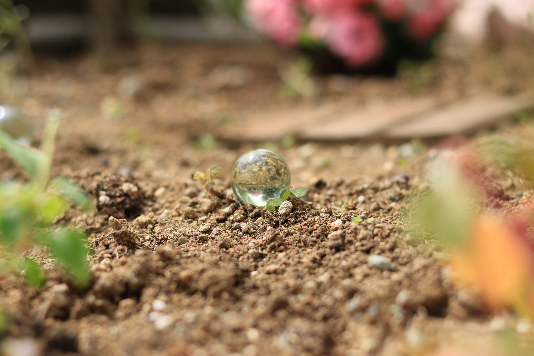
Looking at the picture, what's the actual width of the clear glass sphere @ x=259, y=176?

around 2.5 centimeters

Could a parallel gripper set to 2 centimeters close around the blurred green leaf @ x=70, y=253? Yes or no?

yes

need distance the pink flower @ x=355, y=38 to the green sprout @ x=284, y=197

around 30.0 centimeters

